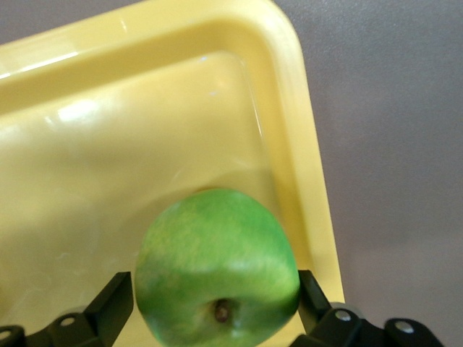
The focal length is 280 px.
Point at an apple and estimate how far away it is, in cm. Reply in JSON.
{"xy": [218, 277], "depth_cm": 11.1}
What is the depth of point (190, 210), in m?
0.127
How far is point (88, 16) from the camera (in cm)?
14.2
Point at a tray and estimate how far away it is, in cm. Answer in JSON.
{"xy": [142, 105], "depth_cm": 15.2}
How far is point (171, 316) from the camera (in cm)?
11.4
